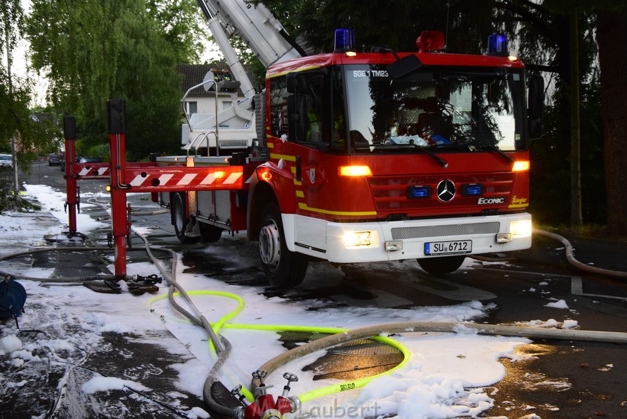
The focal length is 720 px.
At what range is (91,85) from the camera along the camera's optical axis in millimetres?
16503

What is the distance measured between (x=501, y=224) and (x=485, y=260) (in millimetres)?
2959

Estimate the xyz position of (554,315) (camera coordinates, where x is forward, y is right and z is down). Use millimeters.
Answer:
(6715, 2254, 992)

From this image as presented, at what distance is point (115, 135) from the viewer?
8109 millimetres

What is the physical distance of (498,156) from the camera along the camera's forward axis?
7320 mm

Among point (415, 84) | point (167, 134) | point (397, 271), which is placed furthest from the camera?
point (167, 134)

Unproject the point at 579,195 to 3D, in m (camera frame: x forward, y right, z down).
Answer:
(13.82, 5.12, -0.27)

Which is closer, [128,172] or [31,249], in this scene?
[128,172]

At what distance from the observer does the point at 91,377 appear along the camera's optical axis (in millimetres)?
5029

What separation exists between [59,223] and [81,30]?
502 centimetres

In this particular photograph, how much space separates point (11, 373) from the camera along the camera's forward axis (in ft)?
16.7

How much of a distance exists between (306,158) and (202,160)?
12.0 feet

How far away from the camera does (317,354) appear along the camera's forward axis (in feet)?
18.2

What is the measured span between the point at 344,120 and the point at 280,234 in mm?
1766

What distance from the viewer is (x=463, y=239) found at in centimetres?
724

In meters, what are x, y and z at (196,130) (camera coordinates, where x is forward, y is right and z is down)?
(12.94, -2.11, -1.42)

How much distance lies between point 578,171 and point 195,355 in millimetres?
10163

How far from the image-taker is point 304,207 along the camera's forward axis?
7473 mm

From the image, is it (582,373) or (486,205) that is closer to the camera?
(582,373)

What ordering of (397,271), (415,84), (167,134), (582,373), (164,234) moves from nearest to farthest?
(582,373)
(415,84)
(397,271)
(164,234)
(167,134)

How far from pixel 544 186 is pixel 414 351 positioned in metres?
11.5

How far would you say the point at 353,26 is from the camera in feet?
37.7

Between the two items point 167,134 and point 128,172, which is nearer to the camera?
point 128,172
